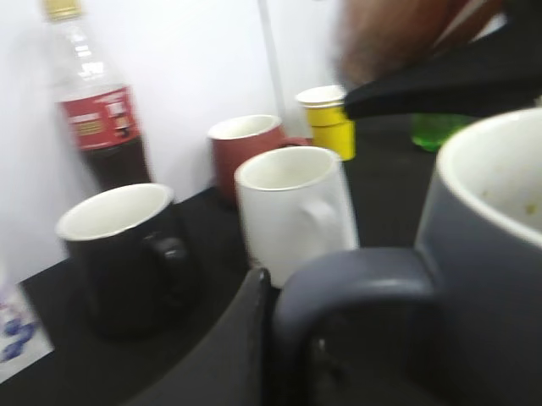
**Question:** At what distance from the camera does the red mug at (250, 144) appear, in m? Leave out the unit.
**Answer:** 0.426

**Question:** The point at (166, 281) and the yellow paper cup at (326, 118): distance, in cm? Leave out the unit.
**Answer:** 30.5

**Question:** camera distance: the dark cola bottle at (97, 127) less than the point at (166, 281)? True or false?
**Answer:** False

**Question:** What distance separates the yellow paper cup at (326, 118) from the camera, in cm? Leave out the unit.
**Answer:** 51.3

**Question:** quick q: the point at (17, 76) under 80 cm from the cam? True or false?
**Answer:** True

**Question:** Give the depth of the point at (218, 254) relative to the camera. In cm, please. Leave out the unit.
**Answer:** 37.8

